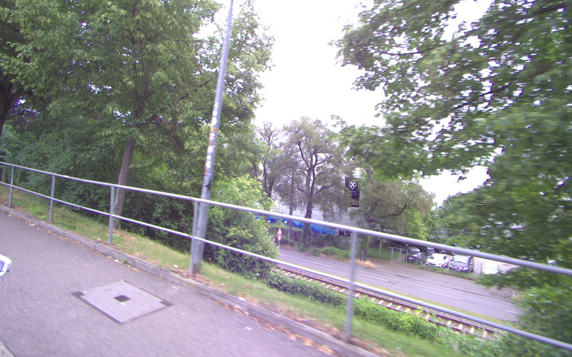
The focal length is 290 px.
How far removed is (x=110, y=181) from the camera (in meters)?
8.02

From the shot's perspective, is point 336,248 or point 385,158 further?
point 336,248

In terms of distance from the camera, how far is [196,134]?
614cm

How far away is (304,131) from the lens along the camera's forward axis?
3471 centimetres

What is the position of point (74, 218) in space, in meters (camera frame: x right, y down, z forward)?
(-5.10, 0.74, 7.03)

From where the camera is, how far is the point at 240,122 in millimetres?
6653

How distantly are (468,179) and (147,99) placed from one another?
7007mm

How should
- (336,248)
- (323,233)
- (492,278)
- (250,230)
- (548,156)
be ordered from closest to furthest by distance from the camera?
(548,156)
(250,230)
(492,278)
(336,248)
(323,233)

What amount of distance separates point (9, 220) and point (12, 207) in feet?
3.28

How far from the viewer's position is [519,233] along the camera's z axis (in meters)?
4.01

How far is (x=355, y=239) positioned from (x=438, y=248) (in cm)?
1220

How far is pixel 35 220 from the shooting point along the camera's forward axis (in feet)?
19.0

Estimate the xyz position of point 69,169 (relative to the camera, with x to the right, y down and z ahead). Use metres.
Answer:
(-5.48, -0.42, 7.39)

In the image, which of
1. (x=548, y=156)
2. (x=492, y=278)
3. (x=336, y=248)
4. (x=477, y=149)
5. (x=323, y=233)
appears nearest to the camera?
(x=548, y=156)

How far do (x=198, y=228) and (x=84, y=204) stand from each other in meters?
3.08

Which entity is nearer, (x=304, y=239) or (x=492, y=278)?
(x=492, y=278)

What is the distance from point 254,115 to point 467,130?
406cm

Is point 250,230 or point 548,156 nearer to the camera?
point 548,156

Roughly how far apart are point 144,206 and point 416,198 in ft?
92.5

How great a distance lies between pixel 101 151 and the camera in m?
7.56

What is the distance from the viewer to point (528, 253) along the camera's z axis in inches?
152

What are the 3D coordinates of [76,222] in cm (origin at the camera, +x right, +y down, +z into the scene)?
(-489, 79, 682)

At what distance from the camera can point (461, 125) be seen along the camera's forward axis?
381 cm
